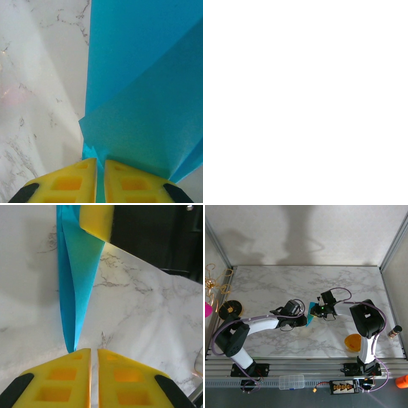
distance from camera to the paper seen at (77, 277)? 11.7 cm.
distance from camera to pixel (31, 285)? 10.8 cm.
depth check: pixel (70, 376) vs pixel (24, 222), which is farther Pixel (24, 222).
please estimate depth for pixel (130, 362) 7.4 cm.
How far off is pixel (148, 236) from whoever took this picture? 8.7 cm.
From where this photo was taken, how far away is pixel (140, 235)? 8.8 cm.
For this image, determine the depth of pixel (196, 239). 8.7 cm.
